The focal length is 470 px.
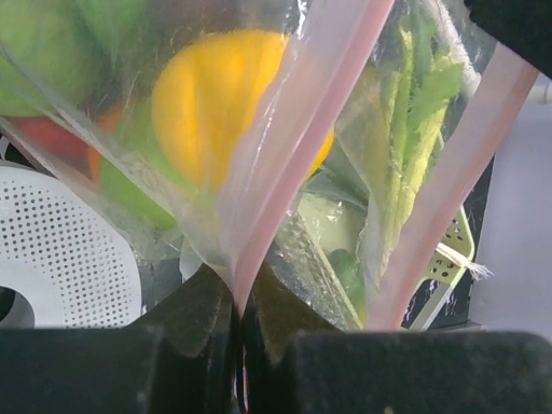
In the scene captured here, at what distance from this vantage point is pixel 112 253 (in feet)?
1.022

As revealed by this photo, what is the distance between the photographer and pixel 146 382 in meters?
0.033

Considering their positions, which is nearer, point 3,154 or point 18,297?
point 18,297

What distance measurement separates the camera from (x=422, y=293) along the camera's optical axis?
1.954ft

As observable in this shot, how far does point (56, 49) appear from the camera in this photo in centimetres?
20.8

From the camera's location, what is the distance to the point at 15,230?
268mm

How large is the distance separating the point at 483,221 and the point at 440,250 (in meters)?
0.265

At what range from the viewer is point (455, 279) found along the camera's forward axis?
0.590 meters

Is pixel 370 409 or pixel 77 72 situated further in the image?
pixel 77 72

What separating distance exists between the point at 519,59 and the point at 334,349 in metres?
0.125

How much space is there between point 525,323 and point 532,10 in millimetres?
793

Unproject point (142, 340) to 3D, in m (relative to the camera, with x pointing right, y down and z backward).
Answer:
(-0.010, 0.010, -0.034)

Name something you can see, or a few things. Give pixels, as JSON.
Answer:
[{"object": "pink zipper", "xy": [341, 59]}, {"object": "yellow fruit", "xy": [228, 102]}]

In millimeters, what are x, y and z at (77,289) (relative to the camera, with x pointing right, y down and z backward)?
(-131, 54, -300)

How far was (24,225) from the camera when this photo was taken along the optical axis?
270mm

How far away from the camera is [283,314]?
86 mm

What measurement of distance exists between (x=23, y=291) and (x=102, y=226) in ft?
0.202
